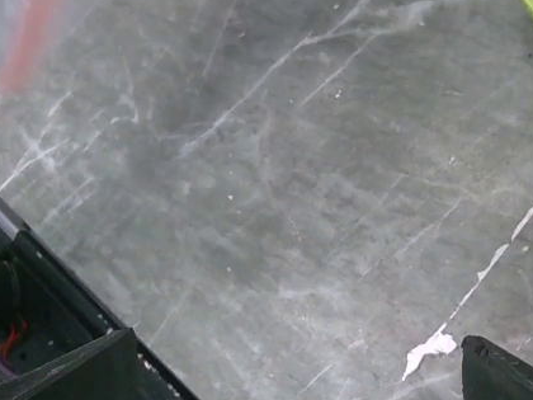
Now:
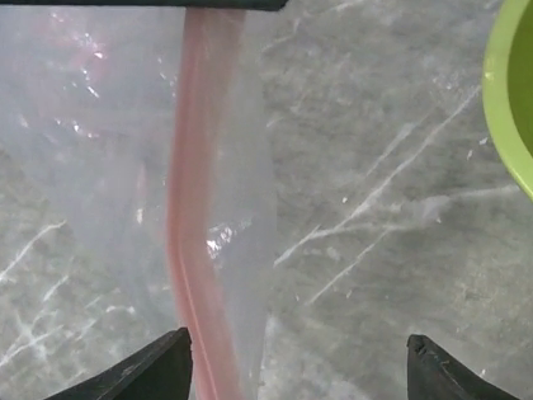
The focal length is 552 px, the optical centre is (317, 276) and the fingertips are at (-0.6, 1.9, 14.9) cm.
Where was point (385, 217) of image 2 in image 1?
[373, 22]
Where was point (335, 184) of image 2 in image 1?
out of view
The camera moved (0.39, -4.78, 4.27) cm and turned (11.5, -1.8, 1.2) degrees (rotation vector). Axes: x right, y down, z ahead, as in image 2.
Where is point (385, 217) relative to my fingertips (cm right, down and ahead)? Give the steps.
In image 1: (373, 22)
Lens distortion: small
Corrected for the turn = (373, 22) rotated by (-11.5, 1.8, -1.2) degrees = (382, 145)
Disparity in y = 145 - 217 = -72 px
Pixels from centre = 145 - 276 = -131 px
Depth = (focal length * move down - pixels from centre * move ahead) / disparity = (552 * (-4.78) - (-131) * 4.27) / (-72) = (-2638.56 - (-559.37)) / (-72) = -2079.19 / (-72) = 28.9 cm
Right of the camera = (x - centre x) * depth / focal length = (385 - 317) * 28.9 / 552 = 3.6 cm
Down from the camera = (y - centre y) * depth / focal length = (217 - 276) * 28.9 / 552 = -3.1 cm
Offset = (right, down, depth) - fingertips = (3.6, -3.1, 28.9) - (-0.6, 1.9, 14.9) = (4.2, -5.0, 14.0) cm
Is that point where the fingertips would close? no
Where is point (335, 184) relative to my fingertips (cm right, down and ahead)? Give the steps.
In image 1: out of view, so can't triangulate
Depth by eye ~ 29.6 cm
Right of the camera = (x - centre x) * depth / focal length = (335 - 317) * 29.6 / 552 = 1.0 cm
Down from the camera = (y - centre y) * depth / focal length = (184 - 276) * 29.6 / 552 = -4.9 cm
Offset = (right, down, depth) - fingertips = (1.0, -4.9, 29.6) - (-0.6, 1.9, 14.9) = (1.6, -6.8, 14.7) cm
Is that point where the fingertips would close? no
